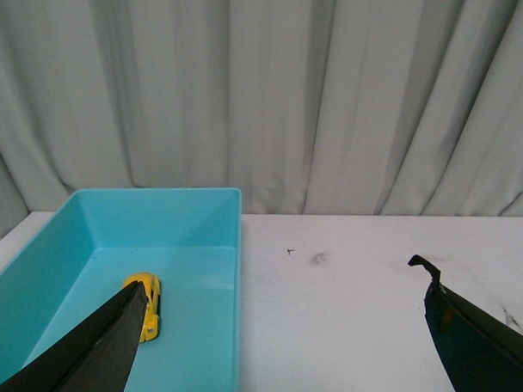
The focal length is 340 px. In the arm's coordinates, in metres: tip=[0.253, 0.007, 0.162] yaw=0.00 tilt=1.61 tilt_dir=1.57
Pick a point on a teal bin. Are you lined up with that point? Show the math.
Teal bin: at (237, 284)
Going straight down, the gripper lands: below the picture
Offset right in the picture ≈ -0.015 m
Offset up in the picture ≈ 0.186 m
Picture right, in the arm's axes = (cos(yaw), sin(yaw)) = (cos(0.00), sin(0.00)) = (1.000, 0.000)
Picture up, in the arm's axes = (-sin(yaw), cos(yaw)) = (0.000, 1.000)
Move = offset right · picture right + offset up · picture up = -0.015 · (1.000, 0.000) + 0.186 · (0.000, 1.000) = (-0.015, 0.186) m
New position = tip + move = (0.253, 0.007) + (-0.015, 0.186) = (0.238, 0.193) m
Distance to move = √((-0.015)² + 0.186²) = 0.187 m
Lined up (within 0.02 m)? 0.187 ≥ 0.02, so no
